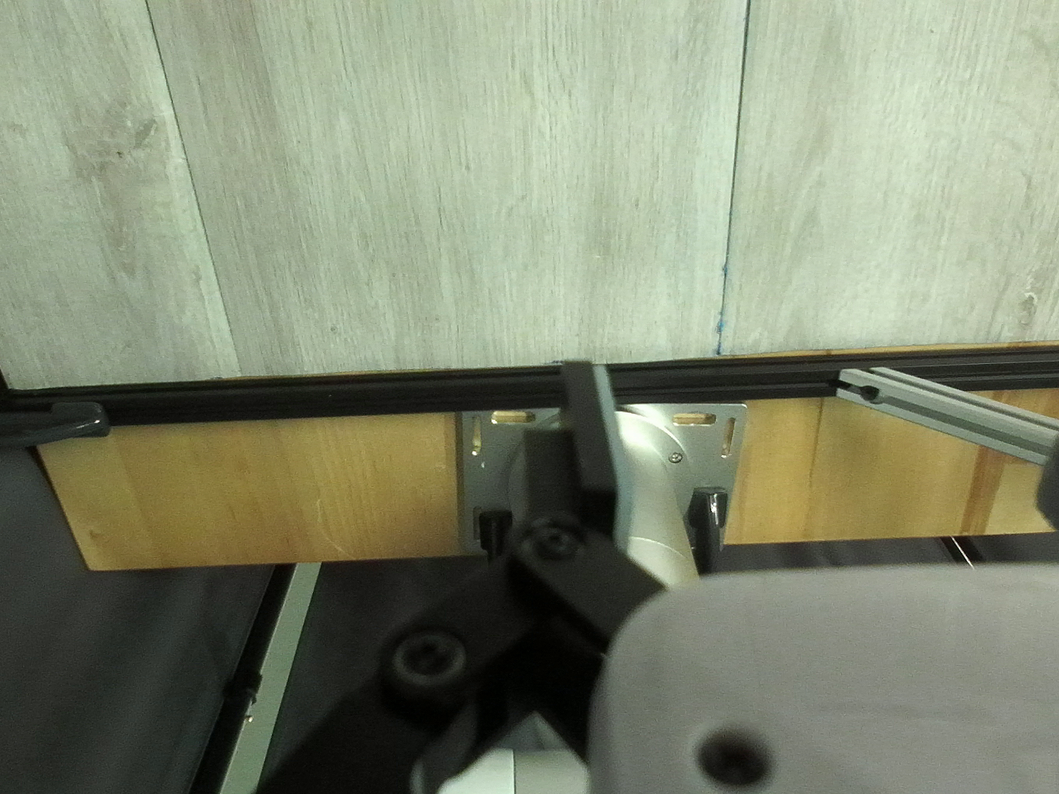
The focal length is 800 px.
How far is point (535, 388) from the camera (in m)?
0.510
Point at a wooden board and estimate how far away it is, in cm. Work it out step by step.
Location: (459, 153)
Edge pixels: (196, 187), (730, 187)
Size in pixels = 730 - 196 = 534 px
Actual size ≈ 30.4 cm
Depth = focal length · actual size / size in pixels = 800 · 30.4 / 534 = 45.5 cm
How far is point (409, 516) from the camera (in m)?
0.574
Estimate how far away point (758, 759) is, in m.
0.067
